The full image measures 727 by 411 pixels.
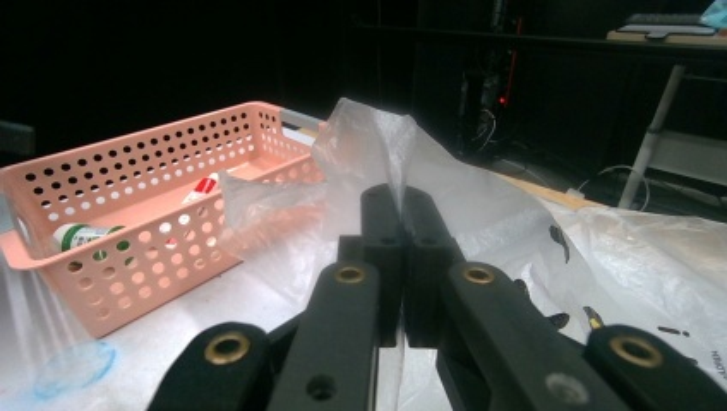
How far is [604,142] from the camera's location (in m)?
1.571

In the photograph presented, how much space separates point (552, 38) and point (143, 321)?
1023 millimetres

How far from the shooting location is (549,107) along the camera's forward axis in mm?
1774

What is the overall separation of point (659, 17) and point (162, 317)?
140.0 centimetres

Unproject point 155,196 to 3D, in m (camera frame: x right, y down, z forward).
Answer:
(-0.254, -0.011, 0.454)

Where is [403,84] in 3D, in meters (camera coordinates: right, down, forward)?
(0.158, -0.467, 1.444)

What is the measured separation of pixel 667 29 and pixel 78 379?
130.9cm

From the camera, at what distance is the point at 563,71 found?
166.9 centimetres

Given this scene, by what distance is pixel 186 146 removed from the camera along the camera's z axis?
0.505 m

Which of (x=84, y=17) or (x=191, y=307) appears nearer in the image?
(x=191, y=307)

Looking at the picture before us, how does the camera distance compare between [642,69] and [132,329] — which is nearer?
[132,329]

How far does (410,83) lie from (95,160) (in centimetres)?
120.5

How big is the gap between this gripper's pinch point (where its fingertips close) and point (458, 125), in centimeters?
177.5

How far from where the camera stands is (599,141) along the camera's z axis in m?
1.589

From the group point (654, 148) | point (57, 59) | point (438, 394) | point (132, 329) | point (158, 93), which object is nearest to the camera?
point (438, 394)

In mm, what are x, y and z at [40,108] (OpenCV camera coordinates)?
(-825, -247, 946)

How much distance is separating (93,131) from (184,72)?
0.326 m

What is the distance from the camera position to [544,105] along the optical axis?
1798 mm

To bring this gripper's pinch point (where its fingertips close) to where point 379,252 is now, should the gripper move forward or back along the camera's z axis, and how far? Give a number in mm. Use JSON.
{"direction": "back", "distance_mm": 32}

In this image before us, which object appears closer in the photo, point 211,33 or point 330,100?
point 211,33

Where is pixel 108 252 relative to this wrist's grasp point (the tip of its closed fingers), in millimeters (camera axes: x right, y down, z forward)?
(-184, 26, 143)

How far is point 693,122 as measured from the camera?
4.207ft

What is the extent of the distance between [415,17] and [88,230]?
4.172 feet

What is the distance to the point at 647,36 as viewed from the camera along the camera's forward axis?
36.22 inches

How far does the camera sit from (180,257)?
30.1cm

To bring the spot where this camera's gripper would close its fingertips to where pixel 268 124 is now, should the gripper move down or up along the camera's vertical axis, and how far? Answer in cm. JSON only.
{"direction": "up", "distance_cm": 11.6}

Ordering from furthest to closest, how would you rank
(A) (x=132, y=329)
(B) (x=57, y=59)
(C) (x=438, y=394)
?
(B) (x=57, y=59) → (A) (x=132, y=329) → (C) (x=438, y=394)
